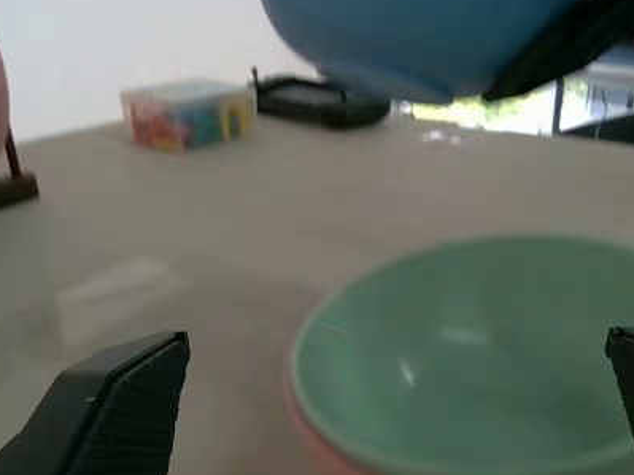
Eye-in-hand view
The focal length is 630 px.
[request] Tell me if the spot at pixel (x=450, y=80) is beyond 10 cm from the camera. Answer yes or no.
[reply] Yes.
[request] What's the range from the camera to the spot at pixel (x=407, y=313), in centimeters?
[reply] 25.9 cm.
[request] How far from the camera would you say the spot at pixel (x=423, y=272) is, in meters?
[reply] 0.260 m.
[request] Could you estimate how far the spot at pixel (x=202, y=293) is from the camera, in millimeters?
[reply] 396 mm.
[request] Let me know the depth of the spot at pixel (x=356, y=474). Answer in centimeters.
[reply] 16.7 cm.
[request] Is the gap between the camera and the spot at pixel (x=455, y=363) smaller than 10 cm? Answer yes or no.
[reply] No.
